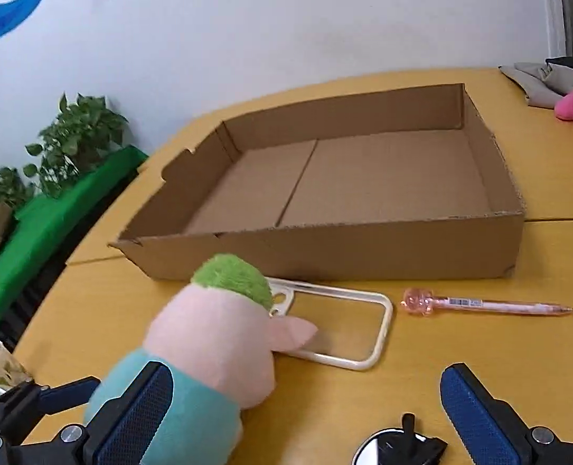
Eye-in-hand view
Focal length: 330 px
**Question:** dist point <82, 345> to point <179, 72>? (Unit: inches)
**Answer:** 40.7

**Question:** dist point <215, 199> to point <211, 112>? (Unit: inches)
**Answer:** 30.5

**Question:** dist point <521, 45> to point <353, 333>? (Unit: inches)
**Answer:** 42.9

**Question:** From this vantage point, how far off is point <521, 45>? (Unit: inches)
**Answer:** 27.9

**Question:** How far does the camera sit from point <261, 217>? (Unit: inches)
**Answer:** 16.8

